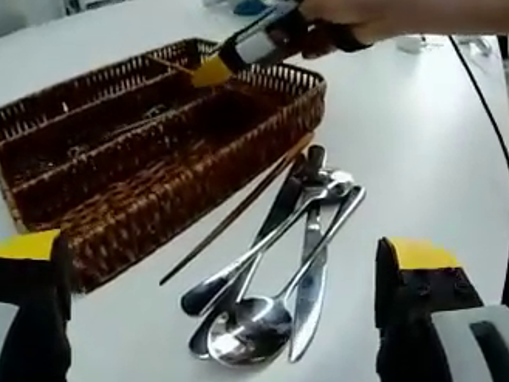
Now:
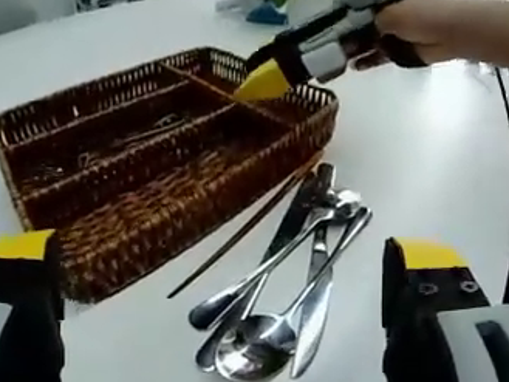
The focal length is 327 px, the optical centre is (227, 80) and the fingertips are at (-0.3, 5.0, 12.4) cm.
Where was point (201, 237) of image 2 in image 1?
[191, 222]
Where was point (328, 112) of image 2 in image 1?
[316, 93]
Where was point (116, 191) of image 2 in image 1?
[106, 181]
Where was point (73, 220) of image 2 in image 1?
[64, 211]
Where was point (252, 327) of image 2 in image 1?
[245, 309]
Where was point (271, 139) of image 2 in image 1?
[258, 121]
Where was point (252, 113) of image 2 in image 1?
[241, 98]
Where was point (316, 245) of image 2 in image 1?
[309, 225]
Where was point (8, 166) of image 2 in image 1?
out of view
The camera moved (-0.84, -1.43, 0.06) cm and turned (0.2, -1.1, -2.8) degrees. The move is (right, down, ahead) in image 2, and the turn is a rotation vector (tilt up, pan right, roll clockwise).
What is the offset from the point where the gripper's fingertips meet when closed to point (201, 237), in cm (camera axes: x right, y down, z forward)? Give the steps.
In image 1: (191, 222)
Lens distortion: too large to triangulate
Estimated depth ≈ 24.7 cm
Right of the camera ≈ -2.1 cm
Down from the camera ≈ 12.9 cm
Offset = (right, down, depth) − fingertips = (-2.1, 12.9, 24.7) − (-0.3, 5.0, 12.4) = (-1.8, 7.9, 12.3) cm
Is that point where the fingertips would close? no
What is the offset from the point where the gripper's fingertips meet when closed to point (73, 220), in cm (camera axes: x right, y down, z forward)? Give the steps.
In image 1: (64, 211)
Lens distortion: too large to triangulate
Estimated depth ≈ 24.6 cm
Right of the camera ≈ -13.5 cm
Down from the camera ≈ 12.3 cm
Offset = (right, down, depth) − fingertips = (-13.5, 12.3, 24.6) − (-0.3, 5.0, 12.4) = (-13.2, 7.3, 12.2) cm
Is that point where the fingertips would close? no
